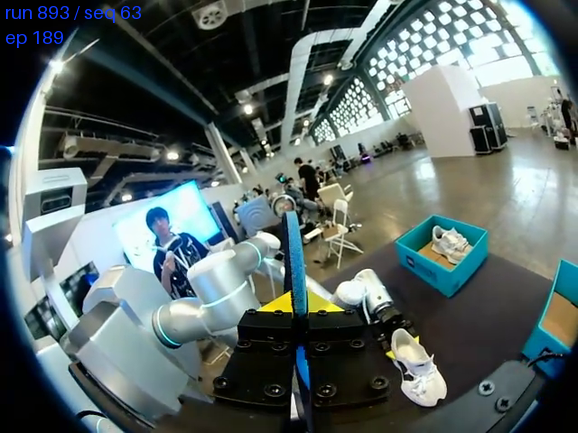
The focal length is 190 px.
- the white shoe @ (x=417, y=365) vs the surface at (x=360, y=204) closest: white shoe @ (x=417, y=365)
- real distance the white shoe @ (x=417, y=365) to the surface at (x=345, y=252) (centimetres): 256
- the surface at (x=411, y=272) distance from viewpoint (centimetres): 78
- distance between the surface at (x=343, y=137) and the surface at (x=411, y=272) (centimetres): 799
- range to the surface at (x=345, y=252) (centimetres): 286
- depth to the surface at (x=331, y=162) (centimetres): 781
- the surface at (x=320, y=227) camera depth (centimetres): 262
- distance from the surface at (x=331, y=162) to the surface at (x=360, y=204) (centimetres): 395
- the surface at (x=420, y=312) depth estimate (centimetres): 56
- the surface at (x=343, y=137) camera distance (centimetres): 761
